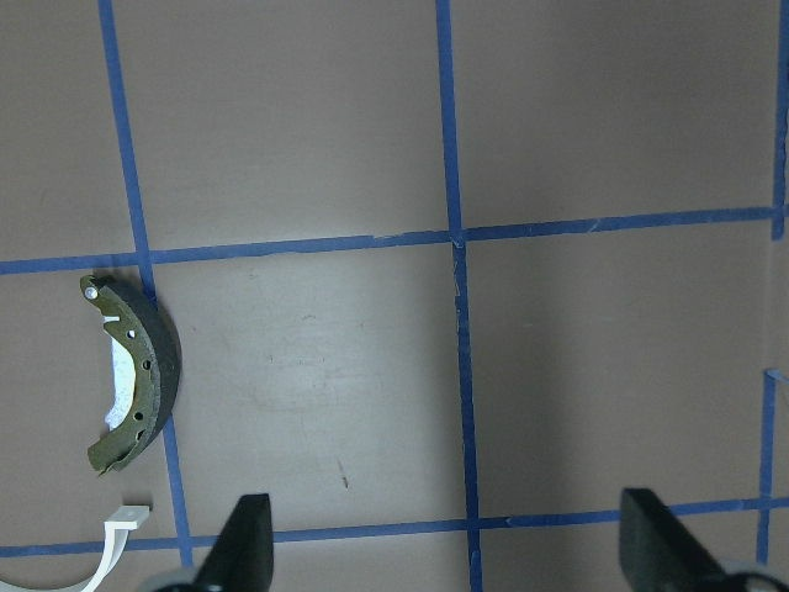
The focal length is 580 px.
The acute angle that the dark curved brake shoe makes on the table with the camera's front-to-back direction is 0°.
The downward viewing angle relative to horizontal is 77°.
